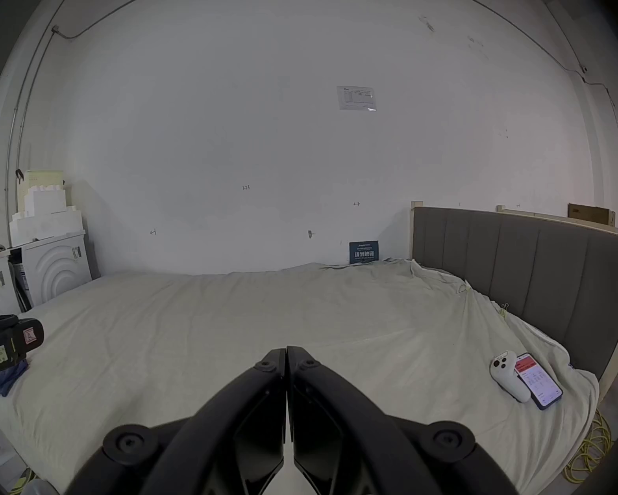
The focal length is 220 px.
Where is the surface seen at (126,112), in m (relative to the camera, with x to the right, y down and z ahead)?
(-1.209, -0.940, 0.986)

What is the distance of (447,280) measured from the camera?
761 millimetres

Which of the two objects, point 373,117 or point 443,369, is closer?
point 443,369

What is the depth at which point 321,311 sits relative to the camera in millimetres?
682

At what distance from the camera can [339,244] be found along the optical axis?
1253 mm

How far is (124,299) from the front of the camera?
2.400 ft

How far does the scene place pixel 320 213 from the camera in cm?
121.7

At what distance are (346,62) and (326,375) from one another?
5.064 ft

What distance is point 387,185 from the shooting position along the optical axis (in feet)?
3.98

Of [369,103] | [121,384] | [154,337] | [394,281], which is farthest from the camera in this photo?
[369,103]

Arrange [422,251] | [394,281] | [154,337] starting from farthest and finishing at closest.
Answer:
[422,251] > [394,281] > [154,337]

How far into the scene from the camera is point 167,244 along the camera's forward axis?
1183 millimetres

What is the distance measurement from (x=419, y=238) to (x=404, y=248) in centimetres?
20.6

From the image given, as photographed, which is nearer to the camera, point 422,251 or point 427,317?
point 427,317

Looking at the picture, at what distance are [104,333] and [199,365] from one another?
403mm

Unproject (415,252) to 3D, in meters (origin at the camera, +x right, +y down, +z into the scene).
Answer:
(0.575, 0.024, 1.131)

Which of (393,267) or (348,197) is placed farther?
(348,197)

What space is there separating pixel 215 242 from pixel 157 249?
407mm

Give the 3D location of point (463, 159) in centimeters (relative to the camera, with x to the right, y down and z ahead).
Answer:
(104.5, -58.8, 120.7)

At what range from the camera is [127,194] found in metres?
1.10

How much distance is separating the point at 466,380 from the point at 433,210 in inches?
31.53

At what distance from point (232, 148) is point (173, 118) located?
1.531 ft

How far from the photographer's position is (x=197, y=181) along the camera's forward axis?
1.14 m
